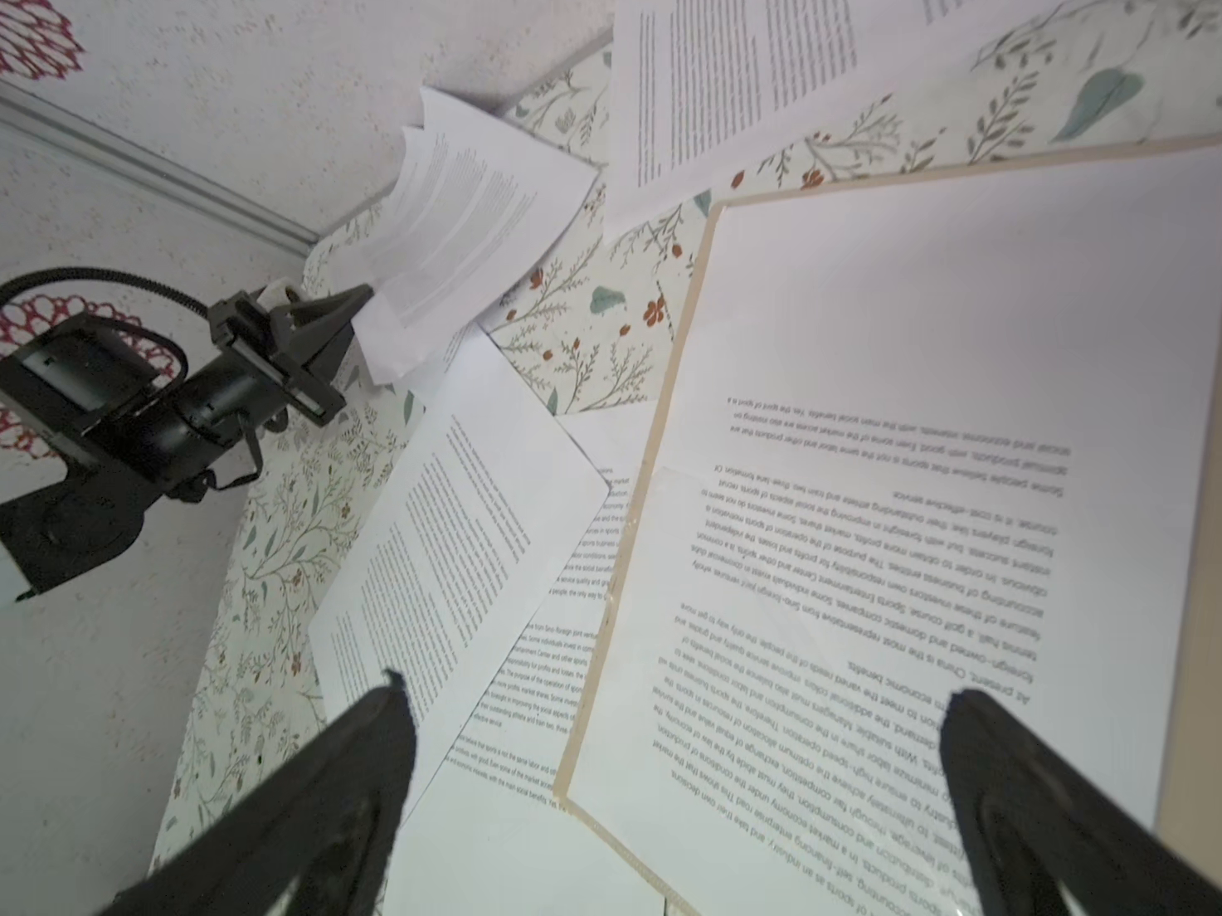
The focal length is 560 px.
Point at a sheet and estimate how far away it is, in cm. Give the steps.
Position in the image: (914, 527)
Edge pixels: (647, 487), (1189, 559)
Span in the image = √((1189 - 647)² + (559 - 487)²) = 547 px
Physical span ≈ 21.0 cm
Distance from the camera = focal length · physical span / span in the image = 560 · 21.0 / 547 = 21.5 cm
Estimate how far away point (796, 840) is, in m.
0.209
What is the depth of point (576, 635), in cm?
30.1
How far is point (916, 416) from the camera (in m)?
0.222
